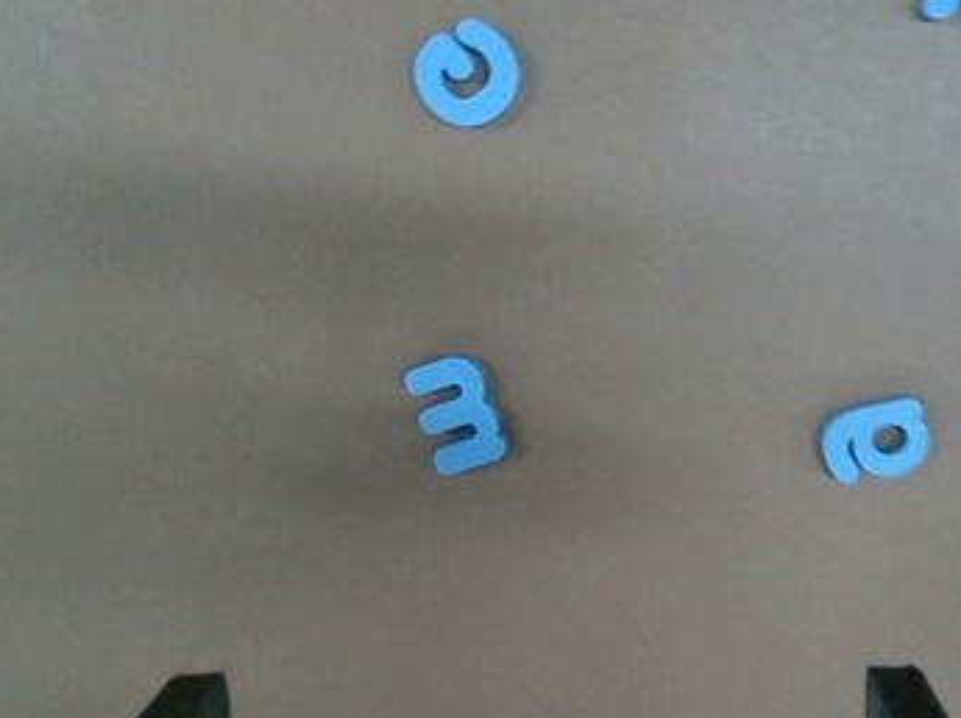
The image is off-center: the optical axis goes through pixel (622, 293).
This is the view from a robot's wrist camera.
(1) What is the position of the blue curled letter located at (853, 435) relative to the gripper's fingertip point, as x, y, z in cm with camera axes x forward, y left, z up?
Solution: 17.8, -8.4, 1.5
